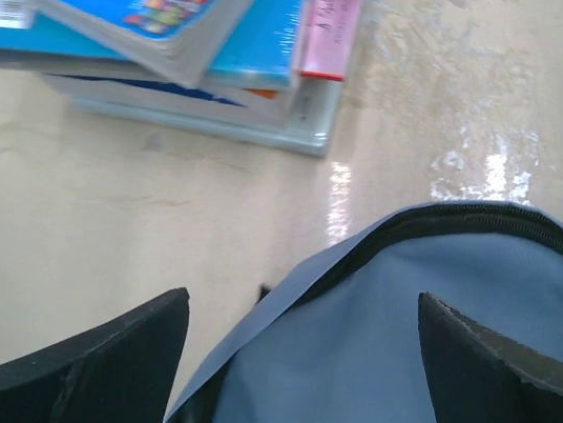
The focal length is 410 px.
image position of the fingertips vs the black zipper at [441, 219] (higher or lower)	lower
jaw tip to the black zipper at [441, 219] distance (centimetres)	9.7
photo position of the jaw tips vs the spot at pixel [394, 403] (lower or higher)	higher
